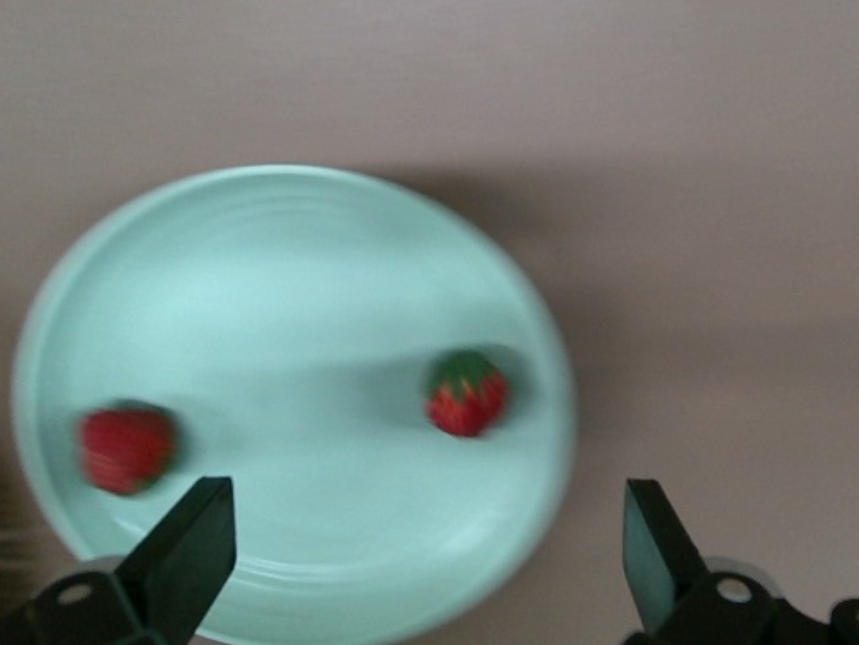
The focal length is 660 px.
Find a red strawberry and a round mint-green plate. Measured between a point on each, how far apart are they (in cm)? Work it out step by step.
Red strawberry: pixel (470, 388), depth ≈ 24.3 cm
Round mint-green plate: pixel (273, 303), depth ≈ 25.7 cm
Gap across the image ≈ 8.3 cm
Depth gap = 25.7 − 24.3 = 1.4 cm
Straight-line distance = √(gap across the image² + depth gap²) = √(8.3² + 1.4²) = 8.4 cm
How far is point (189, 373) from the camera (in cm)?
26.1
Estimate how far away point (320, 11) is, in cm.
23.5
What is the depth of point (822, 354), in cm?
27.5
